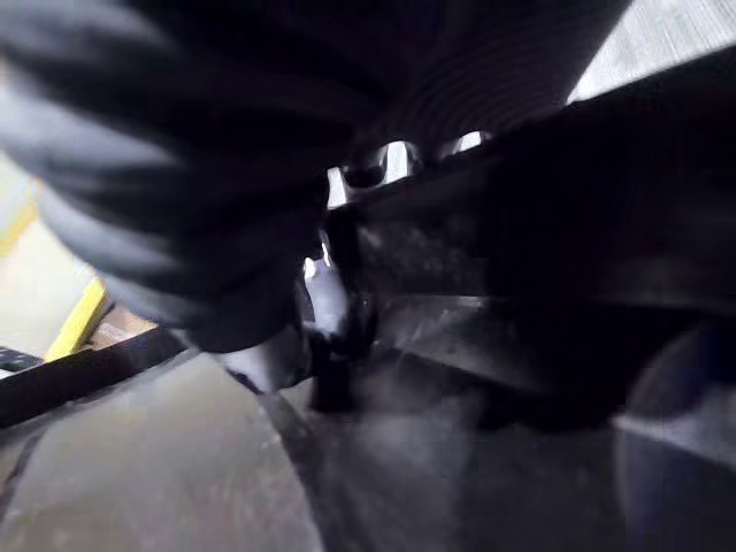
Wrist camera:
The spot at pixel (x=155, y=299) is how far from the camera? 3.0 inches
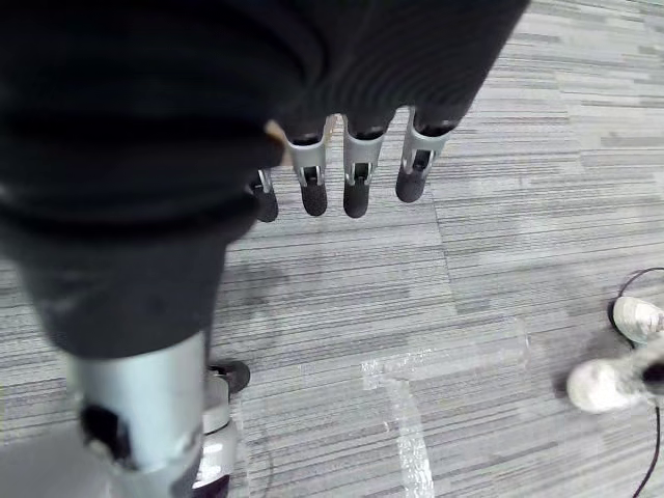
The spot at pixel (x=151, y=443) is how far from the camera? 6.0 inches
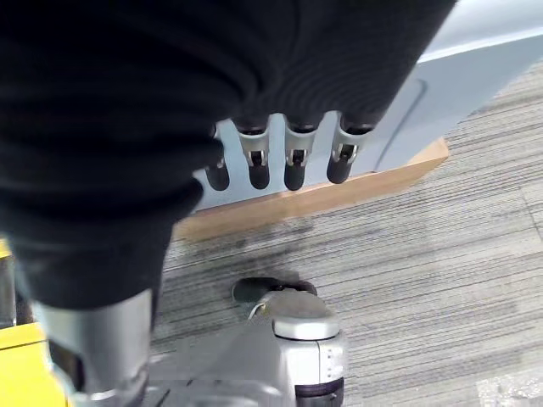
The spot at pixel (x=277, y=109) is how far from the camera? 3.7 inches
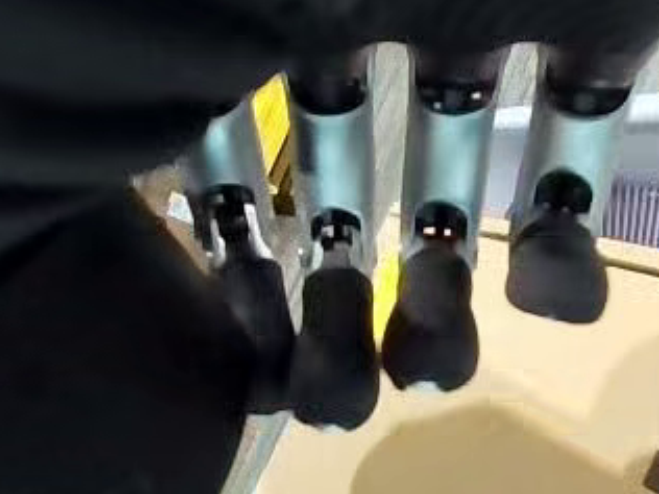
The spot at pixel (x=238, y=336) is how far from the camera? 3.7 inches
